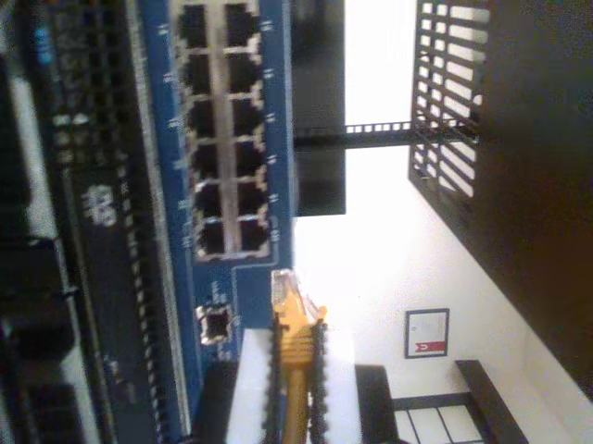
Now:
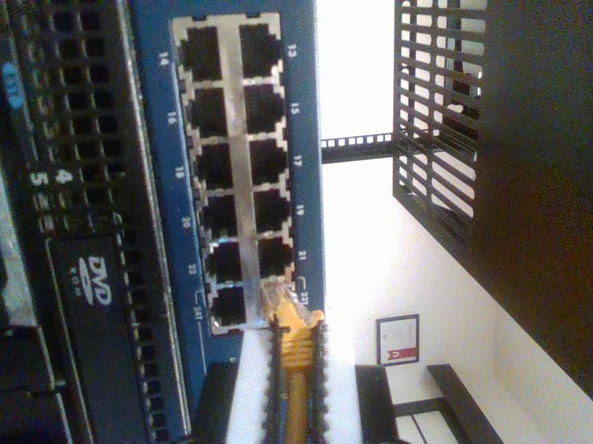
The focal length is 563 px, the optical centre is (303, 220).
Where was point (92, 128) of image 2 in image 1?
[104, 81]
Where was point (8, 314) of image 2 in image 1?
[32, 226]
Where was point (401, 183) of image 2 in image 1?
[416, 167]
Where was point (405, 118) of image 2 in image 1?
[422, 105]
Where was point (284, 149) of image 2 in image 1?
[260, 107]
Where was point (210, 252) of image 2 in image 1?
[198, 190]
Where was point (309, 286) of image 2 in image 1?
[280, 225]
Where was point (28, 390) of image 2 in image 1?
[48, 292]
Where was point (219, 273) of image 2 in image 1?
[204, 209]
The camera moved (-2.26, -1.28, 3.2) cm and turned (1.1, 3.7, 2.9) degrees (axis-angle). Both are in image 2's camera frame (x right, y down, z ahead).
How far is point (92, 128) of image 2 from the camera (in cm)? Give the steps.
Same point in image 1: (104, 81)
Lens distortion: small
Corrected for the turn = (104, 81) rotated by (-1.1, -3.7, -2.9) degrees = (56, 100)
Shift in x = 56 - 92 = -36 px
Pixels from centre = 56 - 303 = -247 px
Depth = (focal length * move right - pixels from centre * move ahead) / shift = (563 * (-2.26) - (-247) * 3.2) / (-36) = (-1272.38 - (-790.4)) / (-36) = -481.98 / (-36) = 13.4 cm
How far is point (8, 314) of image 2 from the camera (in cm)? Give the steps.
Same point in image 1: (32, 226)
Lens distortion: small
Corrected for the turn = (32, 226) rotated by (-1.1, -3.7, -2.9) degrees = (-13, 252)
Shift in y = 252 - 314 = -62 px
Pixels from centre = 252 - 220 = 32 px
Depth = (focal length * move down - pixels from centre * move ahead) / shift = (563 * (-1.28) - 32 * 3.2) / (-62) = (-720.64 - 102.4) / (-62) = -823.04 / (-62) = 13.3 cm
